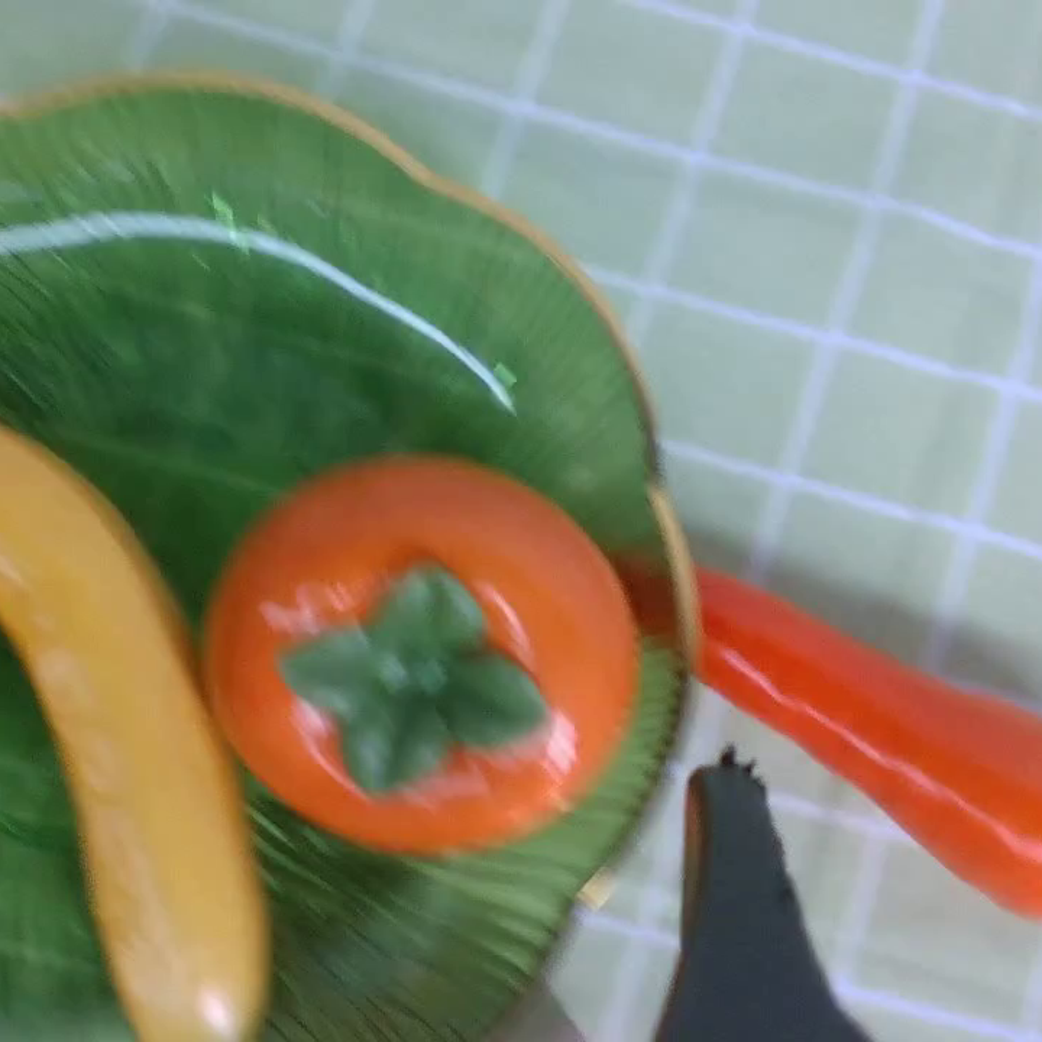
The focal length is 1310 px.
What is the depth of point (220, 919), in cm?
24.8
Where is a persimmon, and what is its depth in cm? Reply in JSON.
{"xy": [418, 627], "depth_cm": 23.2}
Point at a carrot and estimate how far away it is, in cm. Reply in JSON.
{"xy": [1010, 798], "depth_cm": 25.9}
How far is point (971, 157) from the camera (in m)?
0.34
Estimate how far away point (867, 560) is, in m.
0.32
